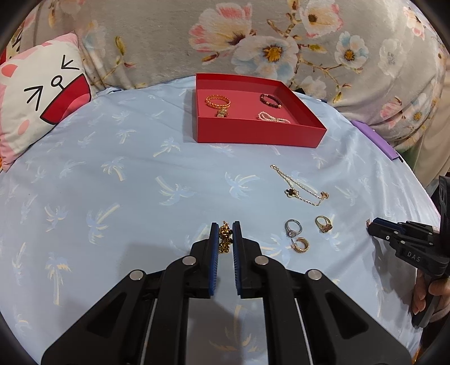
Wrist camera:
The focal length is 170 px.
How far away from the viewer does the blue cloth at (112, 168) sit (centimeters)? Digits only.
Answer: 20.2
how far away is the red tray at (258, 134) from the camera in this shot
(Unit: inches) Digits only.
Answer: 10.8
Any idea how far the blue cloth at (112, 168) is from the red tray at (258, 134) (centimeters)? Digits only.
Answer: 23.0
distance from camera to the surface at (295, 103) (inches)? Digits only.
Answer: 14.6
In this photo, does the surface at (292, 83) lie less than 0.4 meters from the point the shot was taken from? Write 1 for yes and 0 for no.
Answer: 0
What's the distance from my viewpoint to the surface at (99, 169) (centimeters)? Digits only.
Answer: 19.6
